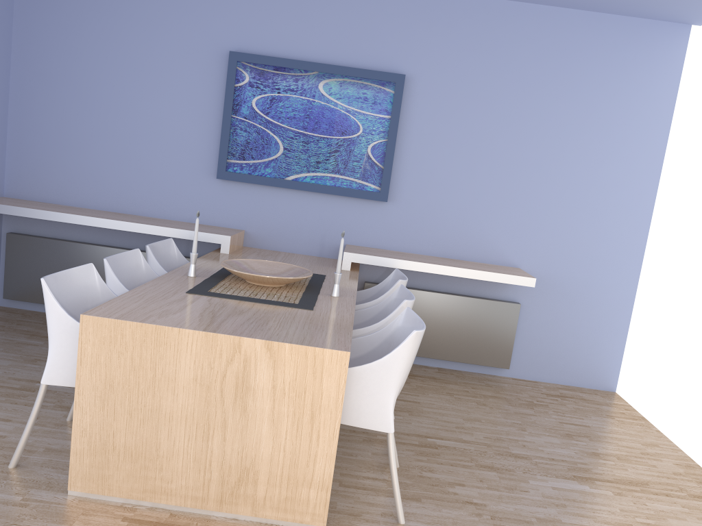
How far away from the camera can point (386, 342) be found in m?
2.83

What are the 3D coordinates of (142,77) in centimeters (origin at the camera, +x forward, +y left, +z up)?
(440, 151, 135)

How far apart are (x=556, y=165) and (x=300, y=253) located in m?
1.97

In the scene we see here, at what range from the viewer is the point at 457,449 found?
10.6 feet

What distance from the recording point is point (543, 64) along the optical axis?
4.30 m

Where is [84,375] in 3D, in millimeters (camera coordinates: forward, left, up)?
(2268, 994, -421)

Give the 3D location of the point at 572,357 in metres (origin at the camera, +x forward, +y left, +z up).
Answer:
(4.59, -1.67, -0.72)

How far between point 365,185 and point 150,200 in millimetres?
1600

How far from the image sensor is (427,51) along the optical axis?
4311 mm

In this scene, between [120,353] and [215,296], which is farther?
[215,296]

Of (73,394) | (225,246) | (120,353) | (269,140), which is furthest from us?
(269,140)

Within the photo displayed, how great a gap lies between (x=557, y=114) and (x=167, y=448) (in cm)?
347

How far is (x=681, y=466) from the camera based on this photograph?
11.2 ft

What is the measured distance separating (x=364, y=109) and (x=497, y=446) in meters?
2.42

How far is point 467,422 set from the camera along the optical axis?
3621 mm

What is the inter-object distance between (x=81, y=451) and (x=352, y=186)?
8.69 feet

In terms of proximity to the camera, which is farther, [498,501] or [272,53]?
[272,53]

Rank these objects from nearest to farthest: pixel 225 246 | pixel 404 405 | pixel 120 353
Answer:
pixel 120 353
pixel 404 405
pixel 225 246

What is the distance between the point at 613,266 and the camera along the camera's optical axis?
4487 millimetres

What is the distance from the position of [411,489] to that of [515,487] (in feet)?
1.76

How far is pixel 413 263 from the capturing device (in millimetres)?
4064

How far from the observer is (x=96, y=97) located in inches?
174

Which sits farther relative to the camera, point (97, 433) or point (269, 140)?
point (269, 140)
